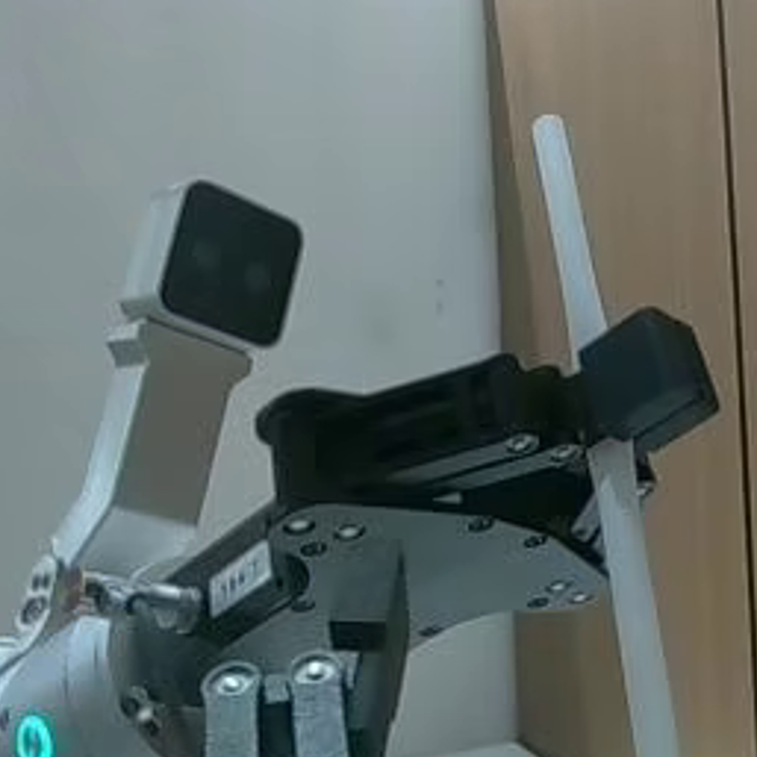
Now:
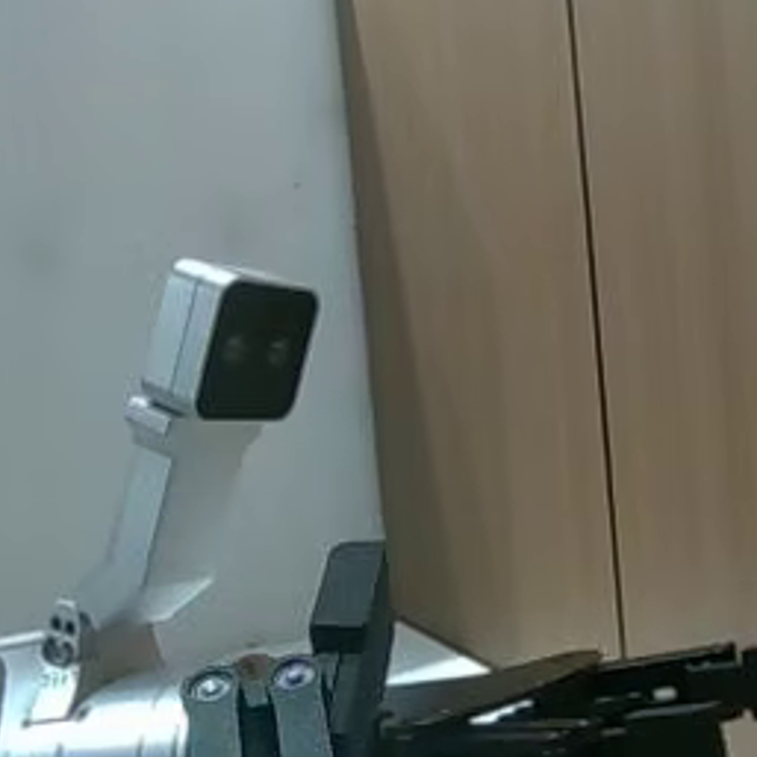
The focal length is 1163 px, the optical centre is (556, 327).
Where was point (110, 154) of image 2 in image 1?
hidden
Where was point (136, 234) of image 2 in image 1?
hidden
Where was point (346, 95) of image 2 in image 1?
[495, 193]
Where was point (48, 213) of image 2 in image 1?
hidden
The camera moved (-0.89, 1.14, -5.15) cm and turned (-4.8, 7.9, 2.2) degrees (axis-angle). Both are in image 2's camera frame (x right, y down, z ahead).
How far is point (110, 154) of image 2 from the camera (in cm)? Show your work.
Same point in image 1: hidden, so can't triangulate
Depth ≈ 87.9 cm
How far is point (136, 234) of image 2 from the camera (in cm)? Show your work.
Same point in image 1: hidden, so can't triangulate
Depth ≈ 89.2 cm
